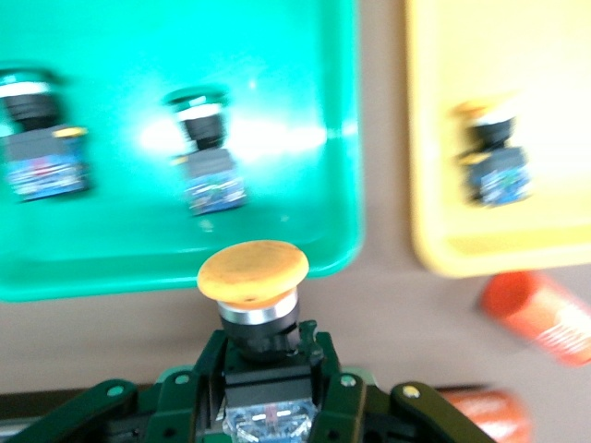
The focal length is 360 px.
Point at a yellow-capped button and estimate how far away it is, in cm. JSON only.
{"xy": [247, 274], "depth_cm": 12.5}
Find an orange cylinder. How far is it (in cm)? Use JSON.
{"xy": [524, 300], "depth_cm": 26.7}
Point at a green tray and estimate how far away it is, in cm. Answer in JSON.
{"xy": [124, 235], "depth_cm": 25.1}
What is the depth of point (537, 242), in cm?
28.4
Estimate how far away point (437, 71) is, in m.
0.263
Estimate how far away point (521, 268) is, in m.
0.275
